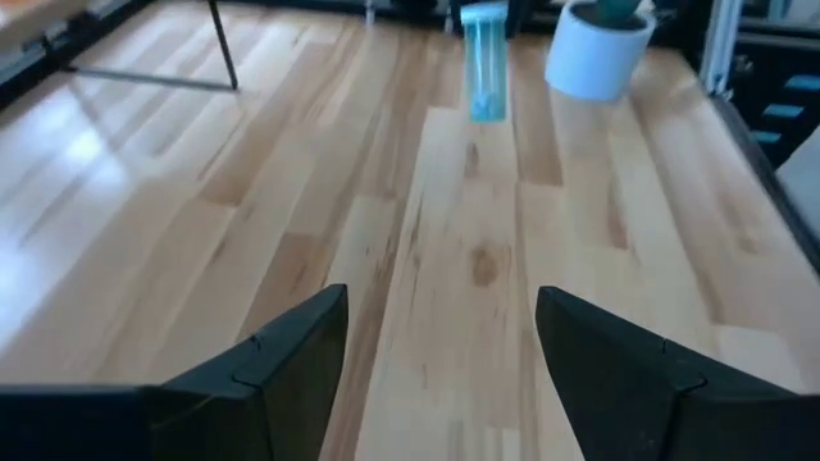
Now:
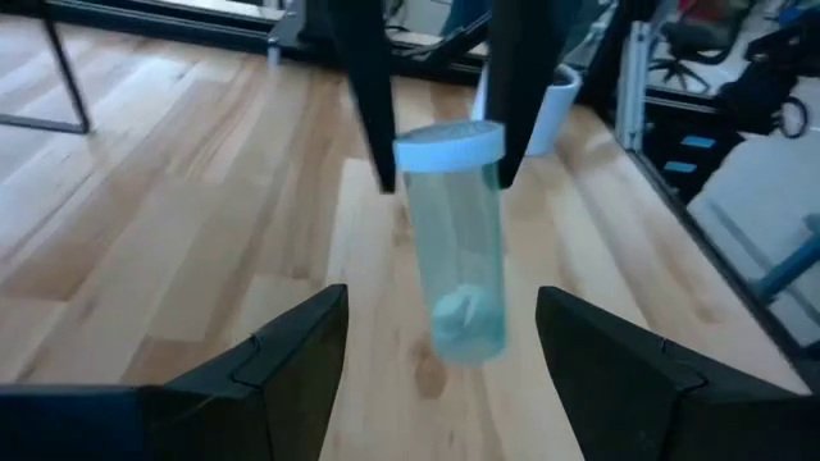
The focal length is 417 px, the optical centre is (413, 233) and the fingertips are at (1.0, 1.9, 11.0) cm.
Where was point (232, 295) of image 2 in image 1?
[341, 208]
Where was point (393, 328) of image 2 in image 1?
[458, 237]
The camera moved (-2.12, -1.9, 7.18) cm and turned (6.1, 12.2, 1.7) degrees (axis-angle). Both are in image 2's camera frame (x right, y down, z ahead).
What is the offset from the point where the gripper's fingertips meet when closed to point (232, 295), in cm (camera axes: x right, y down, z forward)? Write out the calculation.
Same point in image 1: (341, 208)
Lens distortion: small
Corrected for the turn = (341, 208) rotated by (-6.1, -12.2, -1.7) degrees = (244, 256)
Parallax in y = 256 - 295 = -39 px
Pixels from centre = 256 - 233 = 23 px
Depth = (focal length · move down - pixels from centre · move ahead) / parallax = (417 · (-1.9) - 23 · 7.18) / (-39) = (-792.3 - 165.14) / (-39) = -957.44 / (-39) = 24.5 cm
Right of the camera = (x - centre x) · depth / focal length = (232 - 413) · 24.5 / 417 = -10.6 cm
Down from the camera = (y - centre y) · depth / focal length = (295 - 233) · 24.5 / 417 = 3.6 cm
From the fingertips = (right, down, depth) - fingertips = (-10.6, 3.6, 24.5) - (1.0, 1.9, 11.0) = (-11.6, 1.7, 13.5) cm
If I closed now, would that point be between the fingertips? no
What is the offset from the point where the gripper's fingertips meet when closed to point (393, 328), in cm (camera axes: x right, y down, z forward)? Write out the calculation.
Same point in image 1: (458, 237)
Lens distortion: small
Corrected for the turn = (458, 237) rotated by (-6.1, -12.2, -1.7) degrees = (370, 282)
Parallax in y = 282 - 328 = -46 px
Pixels from centre = 282 - 233 = 49 px
Depth = (focal length · move down - pixels from centre · move ahead) / parallax = (417 · (-1.9) - 49 · 7.18) / (-46) = (-792.3 - 351.82) / (-46) = -1144.12 / (-46) = 24.9 cm
Right of the camera = (x - centre x) · depth / focal length = (393 - 413) · 24.9 / 417 = -1.2 cm
Down from the camera = (y - centre y) · depth / focal length = (328 - 233) · 24.9 / 417 = 5.7 cm
From the fingertips = (right, down, depth) - fingertips = (-1.2, 5.7, 24.9) - (1.0, 1.9, 11.0) = (-2.2, 3.8, 13.9) cm
If I closed now, would that point be between the fingertips? no
